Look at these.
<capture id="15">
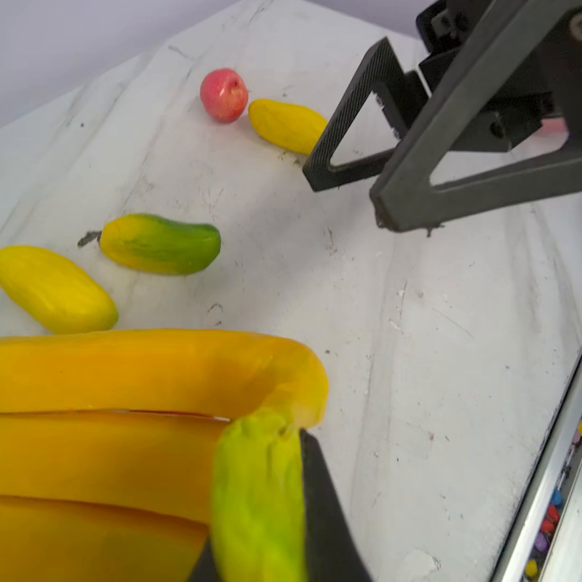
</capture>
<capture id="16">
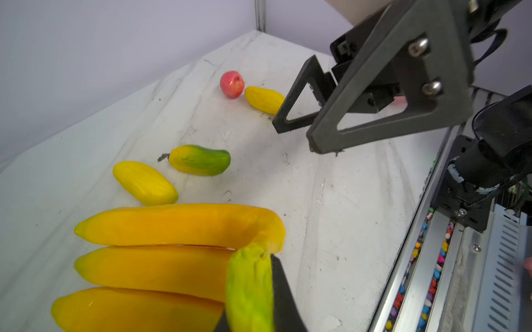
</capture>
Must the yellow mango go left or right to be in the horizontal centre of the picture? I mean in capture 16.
Right.
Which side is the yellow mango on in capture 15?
Left.
